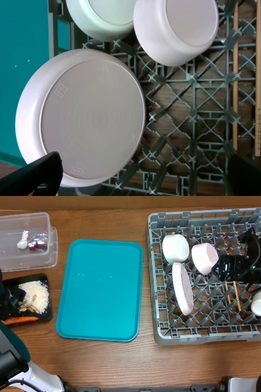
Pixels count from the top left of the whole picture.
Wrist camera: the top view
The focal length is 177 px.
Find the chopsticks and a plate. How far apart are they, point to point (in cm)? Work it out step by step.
Chopsticks: at (257, 81), depth ≈ 26.3 cm
Plate: at (87, 114), depth ≈ 21.5 cm
Offset across the image ≈ 24.3 cm
Depth offset = 26.3 − 21.5 = 4.8 cm
Distance = √(offset across the image² + depth offset²) = √(24.3² + 4.8²) = 24.8 cm
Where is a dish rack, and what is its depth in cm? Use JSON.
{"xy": [190, 109], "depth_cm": 30.4}
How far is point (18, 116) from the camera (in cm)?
17.7
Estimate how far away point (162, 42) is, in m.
0.21
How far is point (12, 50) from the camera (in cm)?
43.5
